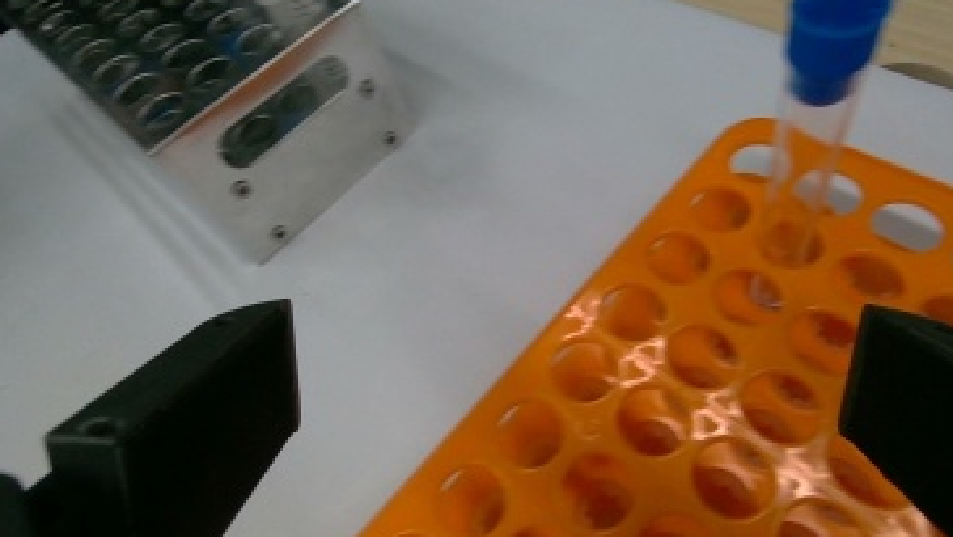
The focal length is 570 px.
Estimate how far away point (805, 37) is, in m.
0.101
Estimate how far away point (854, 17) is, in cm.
9.8
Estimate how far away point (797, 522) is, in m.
0.128
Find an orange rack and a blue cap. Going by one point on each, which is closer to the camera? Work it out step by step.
Orange rack: pixel (647, 464), depth ≈ 13.9 cm
Blue cap: pixel (844, 3), depth ≈ 10.0 cm
Comparison: 10.0 < 13.9
Closer: blue cap
